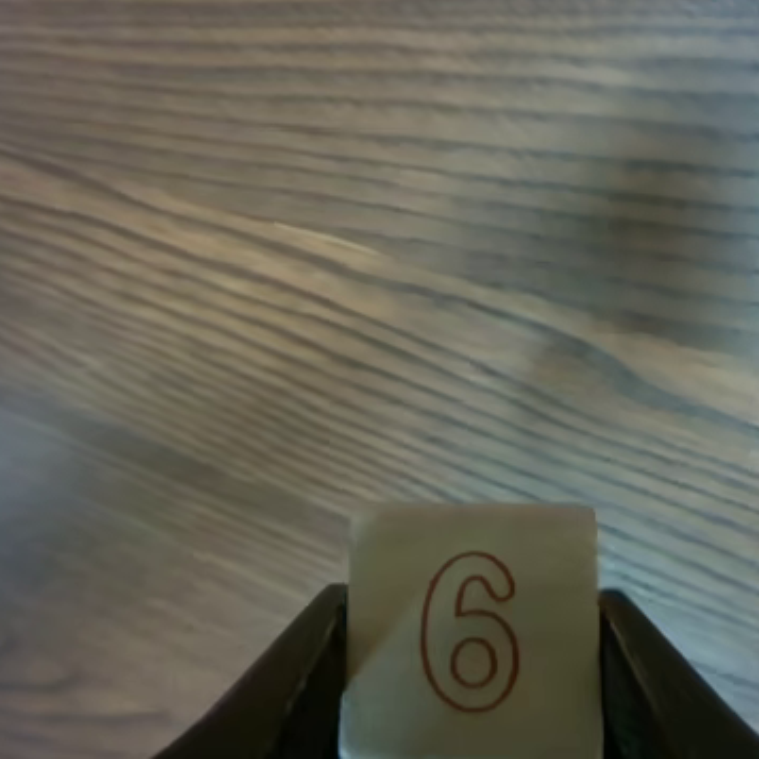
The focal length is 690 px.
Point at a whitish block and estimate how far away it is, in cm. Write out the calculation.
Pixel: (470, 609)
Opposite edges: (349, 632), (598, 632)
Span in the image = 598 - 349 = 249 px
Real span ≈ 3.0 cm
Depth = focal length · real span / span in the image = 690 · 3.0 / 249 = 8.3 cm
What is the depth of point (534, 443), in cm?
17.0
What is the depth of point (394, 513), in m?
0.09
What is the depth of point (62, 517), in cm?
22.1
